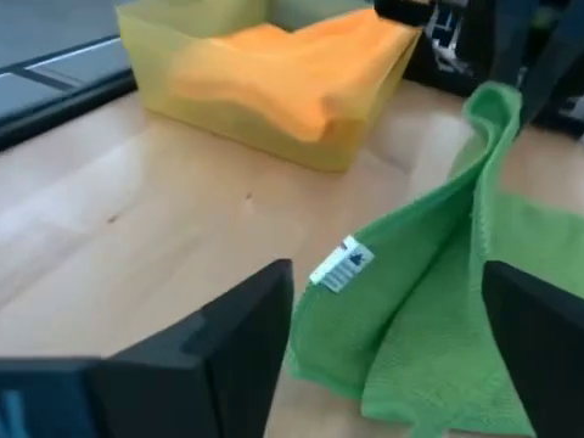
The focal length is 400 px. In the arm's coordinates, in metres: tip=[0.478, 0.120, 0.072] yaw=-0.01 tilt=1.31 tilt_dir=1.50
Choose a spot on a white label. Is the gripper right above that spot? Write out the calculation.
White label: at (343, 264)
Going straight down, the gripper lands at: (327, 427)
Error right in the picture ≈ -0.007 m, after correcting for the viewing angle (in raw pixels, the point is right of the landing spot)
Error up in the picture ≈ 0.028 m
Picture right, in the arm's axes = (cos(yaw), sin(yaw)) = (cos(-0.01), sin(-0.01)) = (1.000, -0.010)
Picture up, in the arm's axes = (-sin(yaw), cos(yaw)) = (0.010, 1.000)
Move = error right × picture right + error up × picture up = -0.007 × (1.000, -0.010) + 0.028 × (0.010, 1.000) = (-0.007, 0.028) m
Goal = tip + move = (0.478, 0.120) + (-0.007, 0.028) = (0.471, 0.148) m
Distance to move = √((-0.007)² + 0.028²) = 0.029 m
Lined up (within 0.02 m)? 0.029 ≥ 0.02, so no
